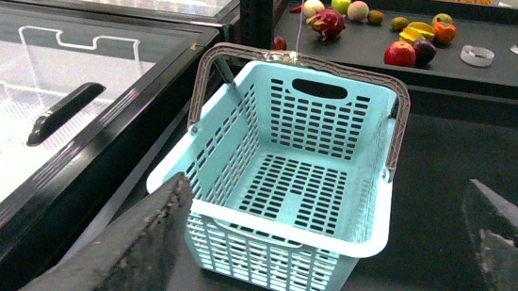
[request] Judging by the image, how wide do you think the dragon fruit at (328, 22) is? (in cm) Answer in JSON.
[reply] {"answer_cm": 10.2}
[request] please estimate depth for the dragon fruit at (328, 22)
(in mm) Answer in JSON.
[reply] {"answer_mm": 1290}
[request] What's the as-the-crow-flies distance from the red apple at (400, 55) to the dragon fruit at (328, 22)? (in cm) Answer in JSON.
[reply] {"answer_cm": 28.8}
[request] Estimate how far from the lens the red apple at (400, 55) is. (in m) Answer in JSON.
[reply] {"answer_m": 1.143}
